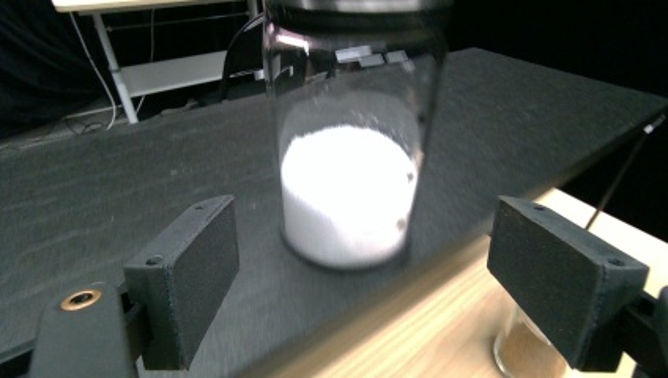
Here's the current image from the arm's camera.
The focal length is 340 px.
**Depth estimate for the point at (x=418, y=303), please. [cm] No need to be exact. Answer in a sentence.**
I'd say 35 centimeters.

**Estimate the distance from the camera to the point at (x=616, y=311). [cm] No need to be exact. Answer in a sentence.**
I'd say 7 centimeters.

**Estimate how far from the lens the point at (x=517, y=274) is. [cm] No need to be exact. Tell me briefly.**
9 centimeters.

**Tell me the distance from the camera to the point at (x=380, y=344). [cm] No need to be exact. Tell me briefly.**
31 centimeters or so.

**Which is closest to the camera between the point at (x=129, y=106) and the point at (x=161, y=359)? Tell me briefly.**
Going with the point at (x=161, y=359).

